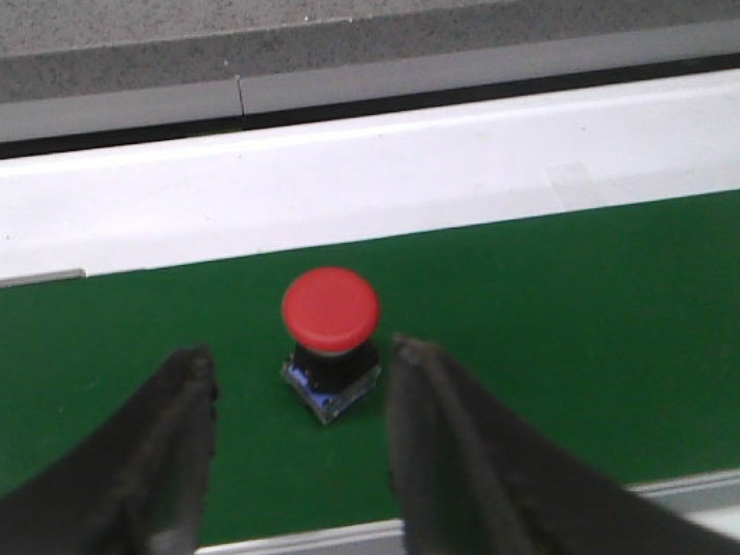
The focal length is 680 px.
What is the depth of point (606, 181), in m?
0.475
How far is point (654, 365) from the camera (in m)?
0.324
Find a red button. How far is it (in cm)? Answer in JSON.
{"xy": [329, 305], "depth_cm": 28.2}
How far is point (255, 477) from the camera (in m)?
0.300
